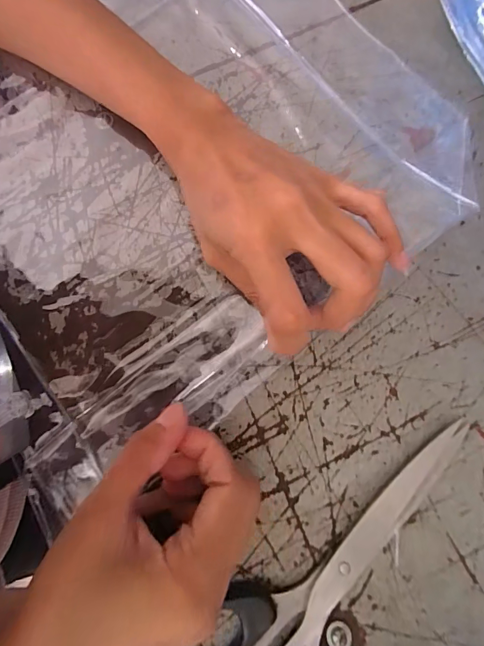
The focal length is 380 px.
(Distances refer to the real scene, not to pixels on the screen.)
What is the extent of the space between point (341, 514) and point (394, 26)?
29.9cm

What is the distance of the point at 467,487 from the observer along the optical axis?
0.23m

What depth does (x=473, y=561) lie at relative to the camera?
234 mm

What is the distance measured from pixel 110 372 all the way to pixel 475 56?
0.29 m

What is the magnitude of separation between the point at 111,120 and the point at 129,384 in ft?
0.53

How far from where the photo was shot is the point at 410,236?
0.23 m

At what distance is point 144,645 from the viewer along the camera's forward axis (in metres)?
0.16

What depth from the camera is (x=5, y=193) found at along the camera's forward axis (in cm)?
20.9

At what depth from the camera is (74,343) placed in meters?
0.21

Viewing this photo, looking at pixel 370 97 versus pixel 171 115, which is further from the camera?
pixel 370 97

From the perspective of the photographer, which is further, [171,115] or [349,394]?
[349,394]

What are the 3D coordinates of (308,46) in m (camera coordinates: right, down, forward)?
(0.045, -0.186, 0.220)

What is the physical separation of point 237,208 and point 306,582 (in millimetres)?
185

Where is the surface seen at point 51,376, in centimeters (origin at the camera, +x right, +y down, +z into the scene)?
(-10.5, 2.5, 21.5)

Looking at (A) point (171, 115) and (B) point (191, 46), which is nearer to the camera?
(A) point (171, 115)

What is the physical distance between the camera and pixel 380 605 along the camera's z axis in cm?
23.1

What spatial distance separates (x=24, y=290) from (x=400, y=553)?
0.791 ft

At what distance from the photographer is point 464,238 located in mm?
233

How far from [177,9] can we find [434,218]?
215mm

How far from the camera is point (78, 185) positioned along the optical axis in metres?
0.21

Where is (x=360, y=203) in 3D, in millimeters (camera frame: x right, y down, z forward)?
(58, -61, 182)
